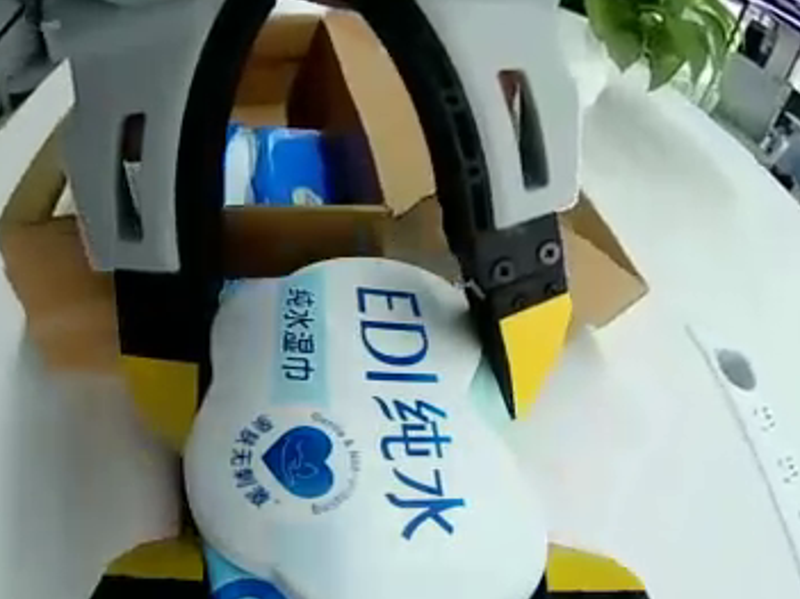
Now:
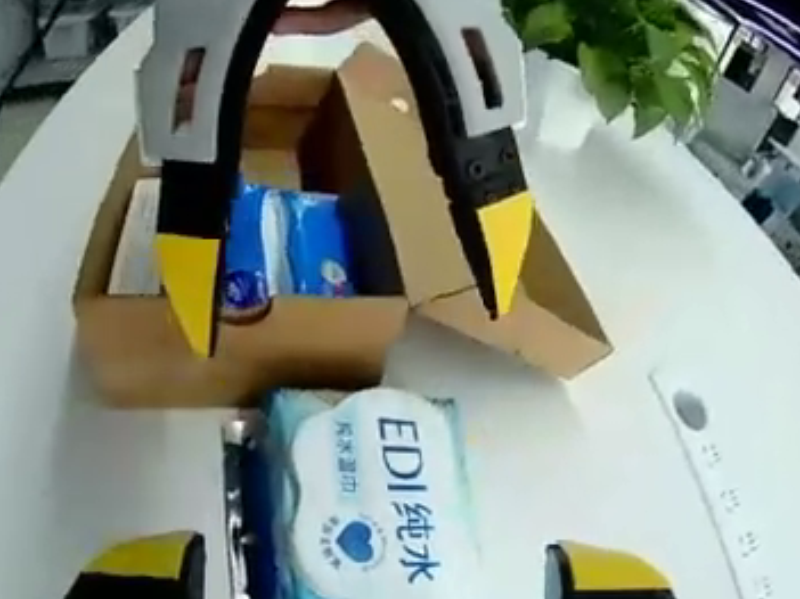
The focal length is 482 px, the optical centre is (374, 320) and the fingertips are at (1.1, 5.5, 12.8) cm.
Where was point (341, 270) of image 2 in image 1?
[316, 196]
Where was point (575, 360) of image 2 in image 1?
[607, 302]
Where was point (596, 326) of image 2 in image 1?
[624, 259]
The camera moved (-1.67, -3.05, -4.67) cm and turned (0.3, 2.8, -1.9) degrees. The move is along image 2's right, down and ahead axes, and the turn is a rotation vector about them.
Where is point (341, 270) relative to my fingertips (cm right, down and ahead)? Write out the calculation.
In image 1: (316, 196)
Lens distortion: small
With the camera's turn undone = (316, 196) rotated by (-0.3, -2.8, 1.9) degrees = (296, 196)
Parallax in y = 196 - 270 = -74 px
Pixels from centre = 196 - 320 = -124 px
Depth = (focal length * move down - pixels from centre * move ahead) / parallax = (482 * (-3.05) - (-124) * (-4.67)) / (-74) = (-1470.1 - 579.08) / (-74) = -2049.18 / (-74) = 27.7 cm
Right of the camera = (x - centre x) * depth / focal length = (341 - 374) * 27.7 / 482 = -1.9 cm
Down from the camera = (y - centre y) * depth / focal length = (270 - 320) * 27.7 / 482 = -2.9 cm
From the fingertips = (right, down, depth) - fingertips = (-1.9, -2.9, 27.7) - (1.1, 5.5, 12.8) = (-3.0, -8.4, 14.9) cm
Between the fingers? no
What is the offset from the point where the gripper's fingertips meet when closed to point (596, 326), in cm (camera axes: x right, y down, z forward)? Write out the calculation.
In image 1: (624, 259)
Lens distortion: too large to triangulate
Estimated depth ≈ 30.1 cm
Right of the camera ≈ 14.9 cm
Down from the camera ≈ 0.4 cm
From the fingertips = (right, down, depth) - fingertips = (14.9, 0.4, 30.1) - (1.1, 5.5, 12.8) = (13.8, -5.1, 17.3) cm
Between the fingers? no
